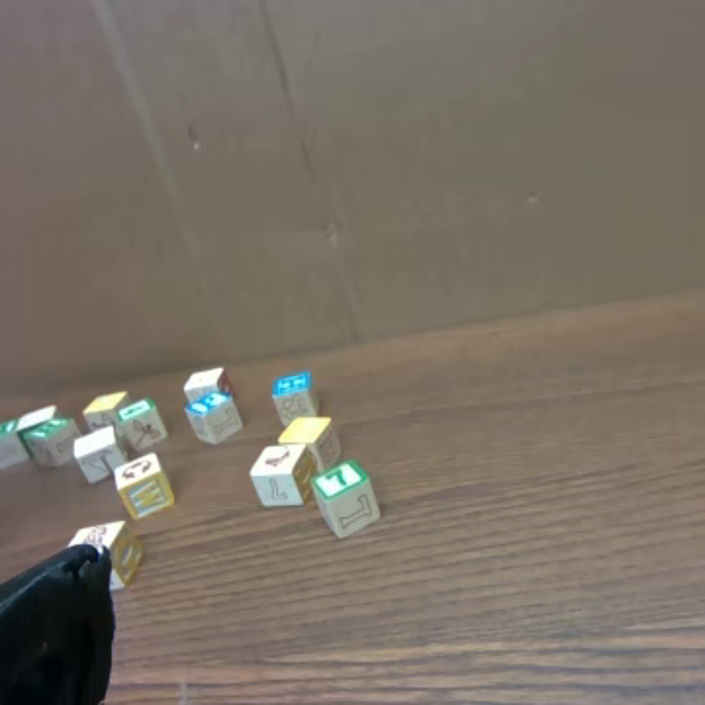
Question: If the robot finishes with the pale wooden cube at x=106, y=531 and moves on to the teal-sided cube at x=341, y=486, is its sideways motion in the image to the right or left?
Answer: right

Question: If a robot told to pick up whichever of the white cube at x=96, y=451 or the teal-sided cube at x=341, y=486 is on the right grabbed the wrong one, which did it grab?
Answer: the white cube

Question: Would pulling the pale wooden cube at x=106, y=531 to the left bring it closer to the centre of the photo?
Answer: no

